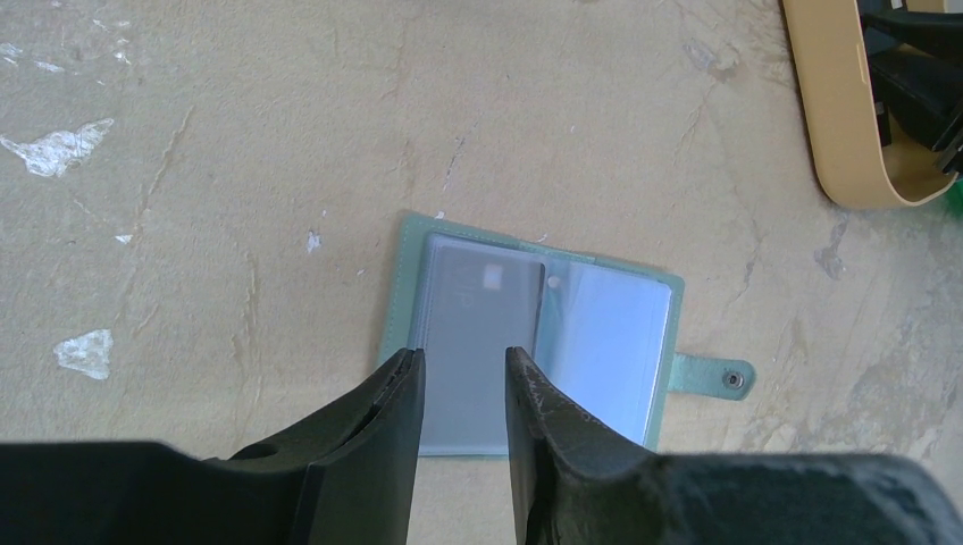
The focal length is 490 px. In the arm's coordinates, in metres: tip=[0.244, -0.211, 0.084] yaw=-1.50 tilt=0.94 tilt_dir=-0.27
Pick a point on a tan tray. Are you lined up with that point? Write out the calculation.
Tan tray: pixel (873, 176)
Going straight down, the gripper lands at: (401, 338)
Offset right in the picture ≈ 0.279 m
Offset up in the picture ≈ 0.092 m
Picture right, in the arm's axes = (cos(yaw), sin(yaw)) = (cos(-1.50), sin(-1.50)) = (0.071, -0.997)
Picture up, in the arm's axes = (-sin(yaw), cos(yaw)) = (0.997, 0.071)
Move = offset right × picture right + offset up × picture up = 0.279 × (0.071, -0.997) + 0.092 × (0.997, 0.071) = (0.112, -0.272) m
Target = tip + move = (0.244, -0.211) + (0.112, -0.272) = (0.356, -0.483) m
Length of the move = √(0.112² + (-0.272)²) = 0.294 m
Lined up (within 0.02 m)? 0.294 ≥ 0.02, so no
